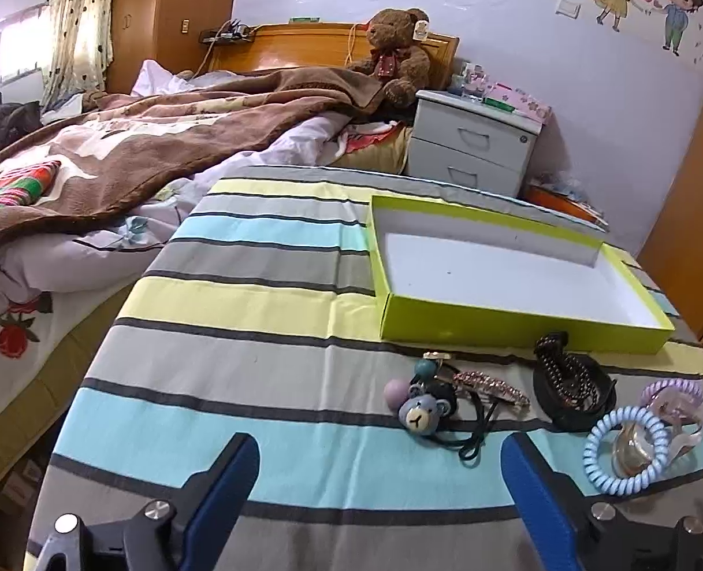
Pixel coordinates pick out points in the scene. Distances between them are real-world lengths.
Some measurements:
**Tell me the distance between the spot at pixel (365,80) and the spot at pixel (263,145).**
66.0 cm.

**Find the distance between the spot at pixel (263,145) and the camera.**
70.7 cm.

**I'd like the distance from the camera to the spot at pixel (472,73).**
119.8 cm.

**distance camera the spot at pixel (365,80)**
113.8 cm.

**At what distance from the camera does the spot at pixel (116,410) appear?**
15.1 cm.

